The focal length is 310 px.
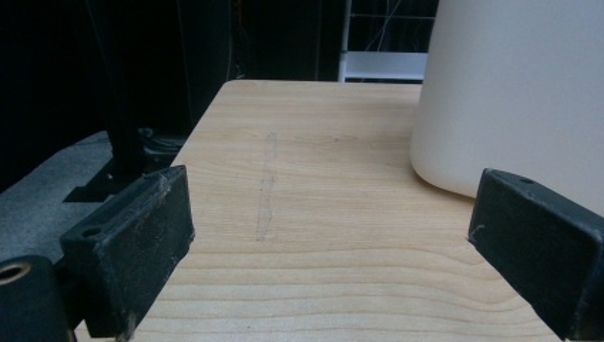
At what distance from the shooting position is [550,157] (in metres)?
0.190

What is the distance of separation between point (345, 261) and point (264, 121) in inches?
8.14

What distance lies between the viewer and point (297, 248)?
17.9 cm

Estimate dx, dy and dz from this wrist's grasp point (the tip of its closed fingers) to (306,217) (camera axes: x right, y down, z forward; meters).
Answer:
(-0.006, 0.022, 0.089)

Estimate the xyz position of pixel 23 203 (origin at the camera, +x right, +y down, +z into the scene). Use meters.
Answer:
(-1.056, 0.118, 1.163)

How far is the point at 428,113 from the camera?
21.3 centimetres

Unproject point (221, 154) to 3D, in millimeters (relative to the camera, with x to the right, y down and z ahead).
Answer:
(-71, -15, 272)

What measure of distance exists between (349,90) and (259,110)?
147 millimetres

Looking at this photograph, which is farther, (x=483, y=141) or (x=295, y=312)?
(x=483, y=141)

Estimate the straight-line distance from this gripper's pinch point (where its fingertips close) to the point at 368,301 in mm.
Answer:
70

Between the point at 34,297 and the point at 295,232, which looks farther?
the point at 295,232

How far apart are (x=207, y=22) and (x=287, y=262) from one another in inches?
48.41

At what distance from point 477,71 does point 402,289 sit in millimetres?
134

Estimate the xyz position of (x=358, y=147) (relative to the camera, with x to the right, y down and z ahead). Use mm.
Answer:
(53, -23, 290)

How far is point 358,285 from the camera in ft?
0.516

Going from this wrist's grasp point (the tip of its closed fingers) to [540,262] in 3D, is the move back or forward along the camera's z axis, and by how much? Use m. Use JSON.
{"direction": "back", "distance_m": 0.044}

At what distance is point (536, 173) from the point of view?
0.196m

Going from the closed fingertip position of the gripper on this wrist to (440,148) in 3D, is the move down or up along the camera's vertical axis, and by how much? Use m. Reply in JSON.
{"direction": "up", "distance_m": 0.023}

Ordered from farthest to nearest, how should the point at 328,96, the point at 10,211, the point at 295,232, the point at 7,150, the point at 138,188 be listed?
1. the point at 7,150
2. the point at 10,211
3. the point at 328,96
4. the point at 295,232
5. the point at 138,188

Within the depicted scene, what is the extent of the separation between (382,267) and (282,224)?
0.065m

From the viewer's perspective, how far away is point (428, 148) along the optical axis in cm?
21.8

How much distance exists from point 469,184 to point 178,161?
0.225 metres

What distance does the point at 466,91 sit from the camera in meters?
0.190

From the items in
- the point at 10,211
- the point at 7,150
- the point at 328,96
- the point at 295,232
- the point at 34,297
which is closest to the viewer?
the point at 34,297

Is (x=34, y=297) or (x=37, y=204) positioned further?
(x=37, y=204)

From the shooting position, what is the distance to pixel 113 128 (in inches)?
47.55

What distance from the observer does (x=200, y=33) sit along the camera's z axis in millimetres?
1176
